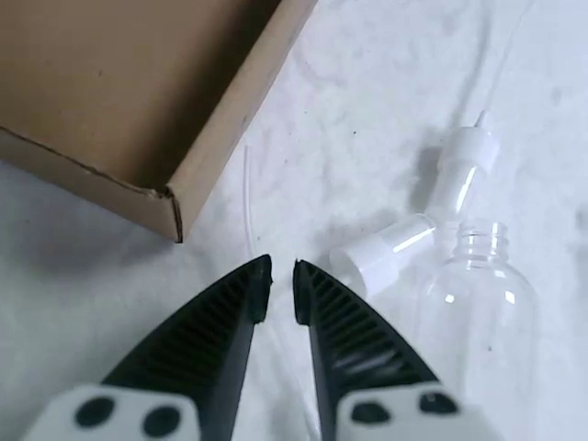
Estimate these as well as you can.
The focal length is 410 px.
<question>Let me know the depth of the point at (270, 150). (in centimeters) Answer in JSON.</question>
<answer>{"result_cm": 20}</answer>
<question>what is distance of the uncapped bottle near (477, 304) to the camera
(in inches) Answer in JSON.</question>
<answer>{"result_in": 8}</answer>
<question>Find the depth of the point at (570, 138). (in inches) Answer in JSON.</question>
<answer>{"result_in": 10}</answer>
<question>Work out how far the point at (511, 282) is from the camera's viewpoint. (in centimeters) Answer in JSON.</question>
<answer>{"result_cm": 21}</answer>
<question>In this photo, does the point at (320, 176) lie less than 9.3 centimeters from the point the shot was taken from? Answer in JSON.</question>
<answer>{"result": false}</answer>
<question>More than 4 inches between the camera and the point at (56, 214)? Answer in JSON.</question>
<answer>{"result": true}</answer>
